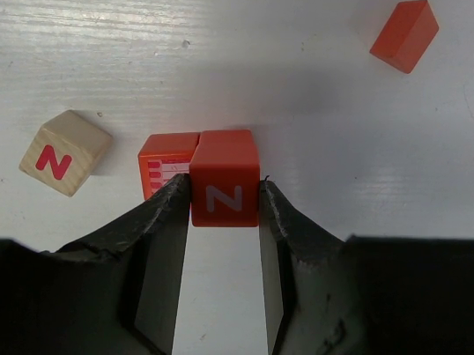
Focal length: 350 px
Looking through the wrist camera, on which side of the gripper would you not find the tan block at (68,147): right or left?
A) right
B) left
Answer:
A) right
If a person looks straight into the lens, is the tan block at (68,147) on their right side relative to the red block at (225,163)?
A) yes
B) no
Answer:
A) yes
